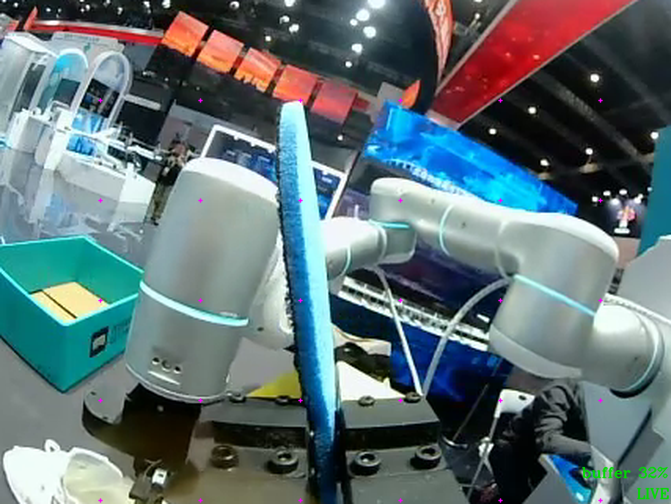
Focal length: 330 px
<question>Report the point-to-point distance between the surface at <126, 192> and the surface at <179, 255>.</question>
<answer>Roughly 5.16 m.</answer>
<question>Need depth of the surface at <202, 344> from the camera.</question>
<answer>The camera is 0.22 m from the surface at <202, 344>.</answer>
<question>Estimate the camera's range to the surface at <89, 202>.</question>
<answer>I'd estimate 3.65 m.</answer>
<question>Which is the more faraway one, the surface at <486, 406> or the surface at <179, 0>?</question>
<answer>It would be the surface at <179, 0>.</answer>
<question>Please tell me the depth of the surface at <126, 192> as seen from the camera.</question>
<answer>The depth is 4.28 m.</answer>
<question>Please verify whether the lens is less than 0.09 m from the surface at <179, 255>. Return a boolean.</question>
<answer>false</answer>
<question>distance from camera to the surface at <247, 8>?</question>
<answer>Maybe 5.14 m.</answer>
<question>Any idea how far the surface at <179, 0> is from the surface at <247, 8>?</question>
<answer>My estimate is 1.75 m.</answer>
